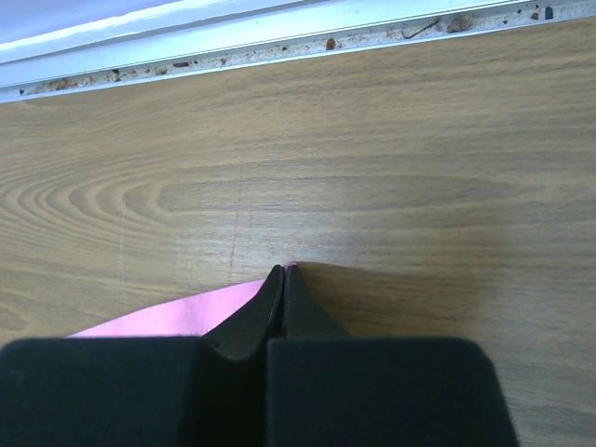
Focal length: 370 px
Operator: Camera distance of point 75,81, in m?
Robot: 0.216 metres
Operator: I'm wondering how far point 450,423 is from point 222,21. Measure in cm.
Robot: 19.5 centimetres
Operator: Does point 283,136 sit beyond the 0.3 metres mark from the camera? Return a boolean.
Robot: False
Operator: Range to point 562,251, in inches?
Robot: 4.6 inches
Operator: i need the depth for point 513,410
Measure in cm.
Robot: 12.2 centimetres
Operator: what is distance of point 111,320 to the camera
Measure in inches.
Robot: 7.6 inches
